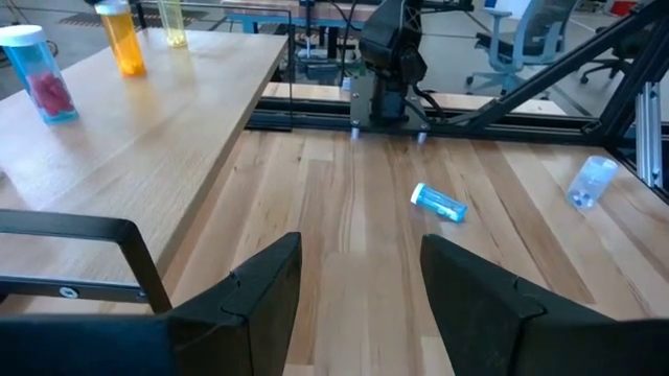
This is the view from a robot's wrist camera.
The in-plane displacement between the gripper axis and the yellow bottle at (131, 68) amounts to 20.8 centimetres to the left and 5.6 centimetres up.
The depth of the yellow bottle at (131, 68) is 32.1 centimetres.
